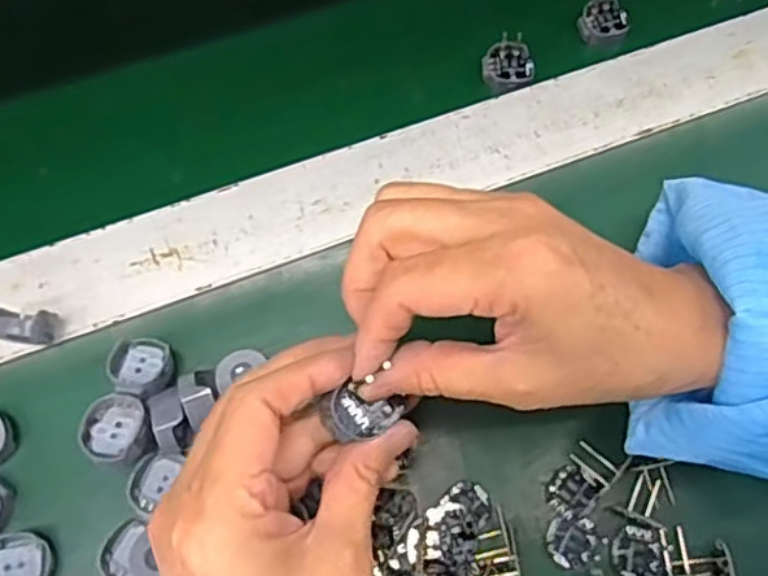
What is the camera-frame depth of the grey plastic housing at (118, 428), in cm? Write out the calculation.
Edges: (78, 433), (150, 433)
Real span across the view ≈ 3.2 cm
Span in the image = 150 - 78 = 72 px
Focal length ≈ 770 px
Distance from the camera = focal length · real span / span in the image = 770 · 3.2 / 72 = 34.2 cm
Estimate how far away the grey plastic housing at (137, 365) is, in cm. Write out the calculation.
Edges: (107, 368), (175, 368)
Real span across the view ≈ 3.1 cm
Span in the image = 175 - 107 = 68 px
Distance from the camera = focal length · real span / span in the image = 770 · 3.1 / 68 = 35.1 cm
